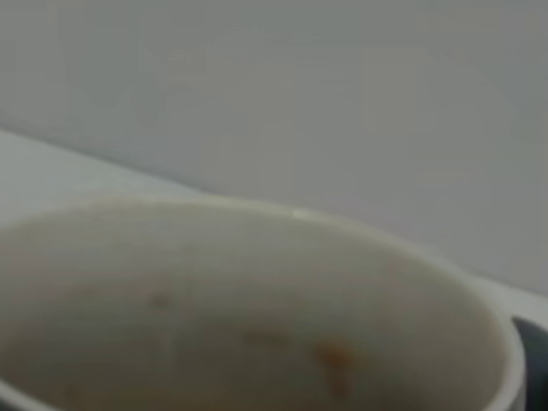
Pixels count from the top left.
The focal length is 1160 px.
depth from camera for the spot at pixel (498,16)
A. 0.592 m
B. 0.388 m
B
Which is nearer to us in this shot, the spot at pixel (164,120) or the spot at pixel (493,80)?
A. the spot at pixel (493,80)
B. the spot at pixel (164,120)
A
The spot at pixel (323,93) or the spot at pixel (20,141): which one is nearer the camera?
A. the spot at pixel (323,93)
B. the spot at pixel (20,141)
A
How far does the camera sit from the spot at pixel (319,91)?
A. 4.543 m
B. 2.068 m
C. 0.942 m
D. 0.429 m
D
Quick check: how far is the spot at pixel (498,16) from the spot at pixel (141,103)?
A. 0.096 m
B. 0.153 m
B
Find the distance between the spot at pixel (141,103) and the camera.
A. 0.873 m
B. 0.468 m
B
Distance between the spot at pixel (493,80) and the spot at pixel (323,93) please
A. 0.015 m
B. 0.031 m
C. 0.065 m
C
